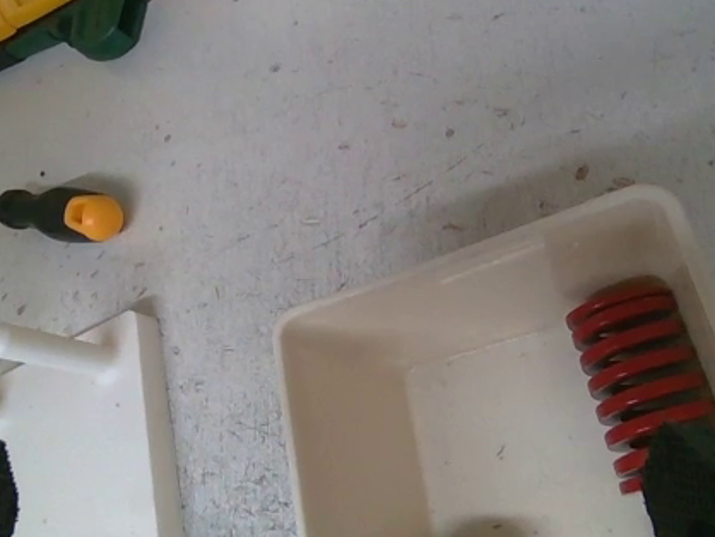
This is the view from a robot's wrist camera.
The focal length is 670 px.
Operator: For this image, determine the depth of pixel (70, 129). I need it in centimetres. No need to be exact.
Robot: 38 cm
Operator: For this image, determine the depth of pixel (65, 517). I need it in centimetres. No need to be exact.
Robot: 28 cm
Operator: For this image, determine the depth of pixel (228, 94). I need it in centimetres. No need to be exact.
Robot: 32 cm
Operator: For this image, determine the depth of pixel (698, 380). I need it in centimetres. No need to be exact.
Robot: 18 cm
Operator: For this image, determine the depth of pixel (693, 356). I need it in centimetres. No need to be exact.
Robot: 18 cm
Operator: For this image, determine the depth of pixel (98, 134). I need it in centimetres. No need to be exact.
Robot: 36 cm
